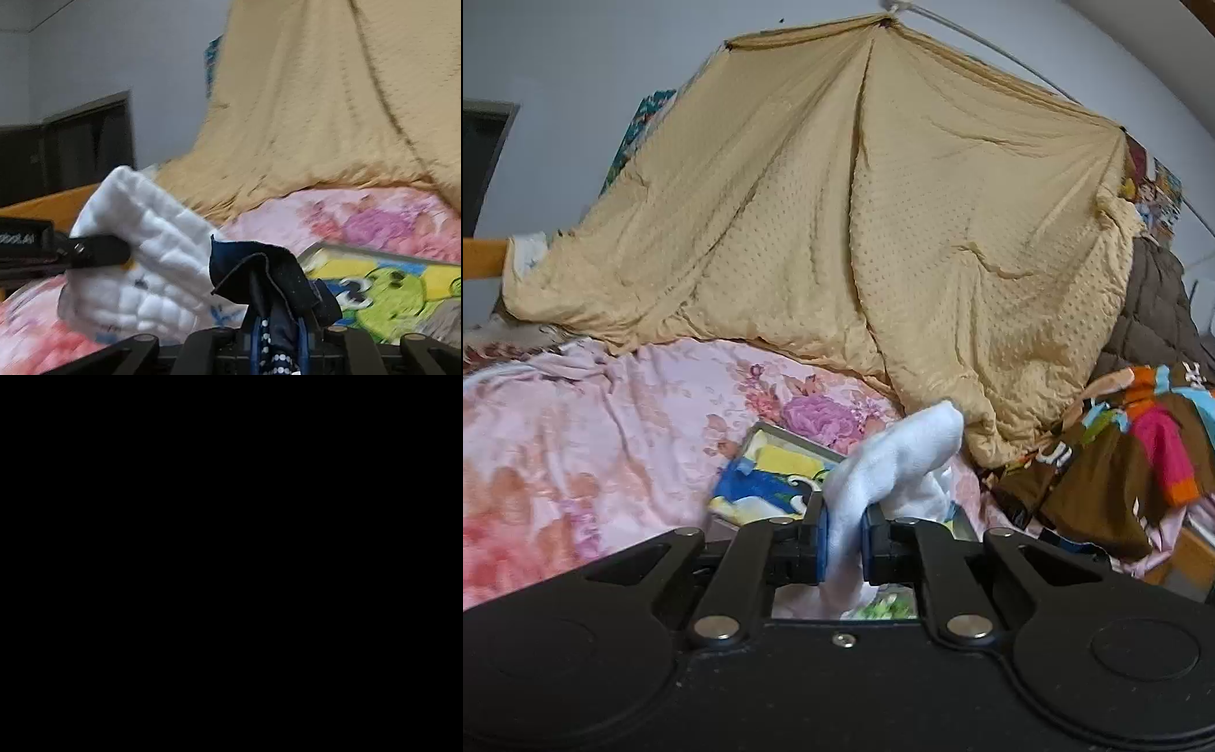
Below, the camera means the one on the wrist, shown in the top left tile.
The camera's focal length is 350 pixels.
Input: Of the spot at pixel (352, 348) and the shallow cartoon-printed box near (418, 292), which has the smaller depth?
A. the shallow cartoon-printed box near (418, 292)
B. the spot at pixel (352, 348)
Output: B
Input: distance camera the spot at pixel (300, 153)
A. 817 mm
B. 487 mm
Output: A
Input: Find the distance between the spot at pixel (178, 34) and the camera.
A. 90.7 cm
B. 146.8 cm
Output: B
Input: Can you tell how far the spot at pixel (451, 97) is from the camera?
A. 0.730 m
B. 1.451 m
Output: A
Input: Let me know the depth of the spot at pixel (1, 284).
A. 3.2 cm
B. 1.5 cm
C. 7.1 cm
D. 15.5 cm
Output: D
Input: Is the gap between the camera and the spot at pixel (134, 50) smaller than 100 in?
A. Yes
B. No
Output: A
